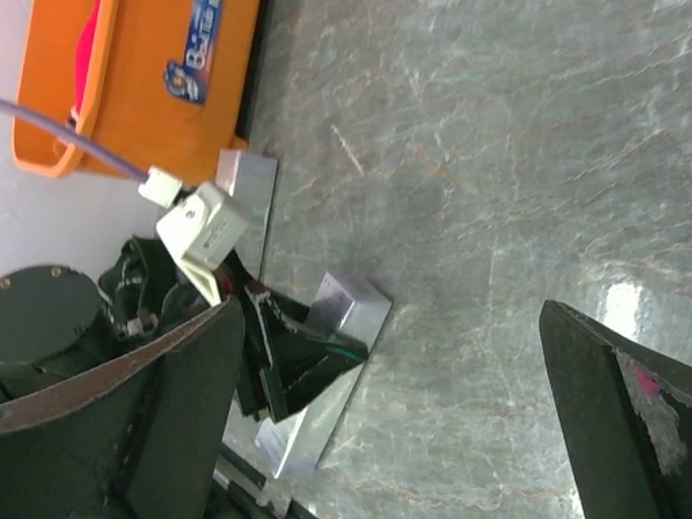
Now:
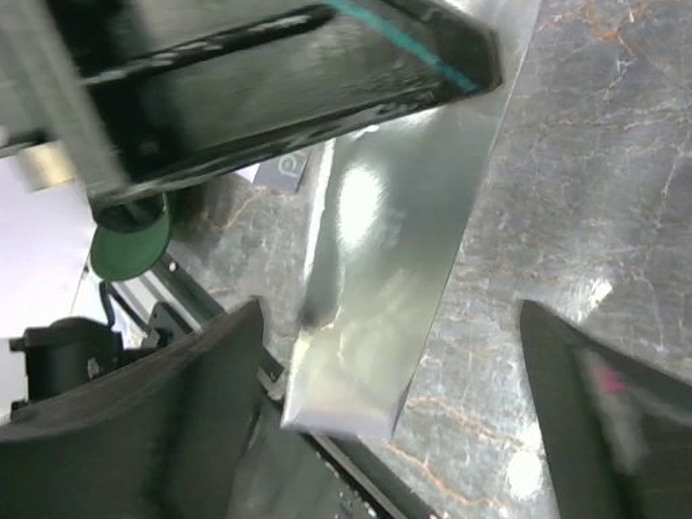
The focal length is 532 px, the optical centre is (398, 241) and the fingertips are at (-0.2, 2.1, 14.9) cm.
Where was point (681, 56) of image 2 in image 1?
[481, 181]
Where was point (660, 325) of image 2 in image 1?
[507, 385]
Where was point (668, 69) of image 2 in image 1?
[475, 192]
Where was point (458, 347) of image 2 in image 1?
[382, 431]
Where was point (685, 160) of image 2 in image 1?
[498, 256]
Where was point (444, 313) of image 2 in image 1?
[369, 404]
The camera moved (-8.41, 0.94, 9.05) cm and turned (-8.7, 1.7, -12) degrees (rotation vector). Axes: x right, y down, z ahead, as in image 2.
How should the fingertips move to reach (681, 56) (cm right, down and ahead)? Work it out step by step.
Same point in image 1: (481, 181)
Lens distortion: small
Corrected for the turn = (481, 181) rotated by (8.7, -1.7, 12) degrees = (486, 116)
Parallax in x = 486 - 681 = -195 px
Pixels from centre = 486 - 398 = 88 px
Depth = (focal length * move right - pixels from centre * move ahead) / parallax = (532 * (-8.41) - 88 * 9.05) / (-195) = (-4474.12 - 796.4) / (-195) = -5270.52 / (-195) = 27.0 cm
Right of the camera: about 14.6 cm
Down from the camera: about -9.5 cm
Offset = (right, down, depth) - fingertips = (14.6, -9.5, 27.0) - (-0.2, 2.1, 14.9) = (14.8, -11.6, 12.1) cm
Is that point where the fingertips would close? no
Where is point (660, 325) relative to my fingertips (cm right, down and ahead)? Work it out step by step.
Same point in image 1: (507, 385)
Lens distortion: small
Corrected for the turn = (507, 385) rotated by (8.7, -1.7, 12) degrees = (465, 318)
Parallax in x = 465 - 660 = -195 px
Pixels from centre = 465 - 398 = 67 px
Depth = (focal length * move right - pixels from centre * move ahead) / parallax = (532 * (-8.41) - 67 * 9.05) / (-195) = (-4474.12 - 606.35) / (-195) = -5080.47 / (-195) = 26.1 cm
Right of the camera: about 13.0 cm
Down from the camera: about 4.2 cm
Offset = (right, down, depth) - fingertips = (13.0, 4.2, 26.1) - (-0.2, 2.1, 14.9) = (13.2, 2.1, 11.2) cm
Is that point where the fingertips would close? no
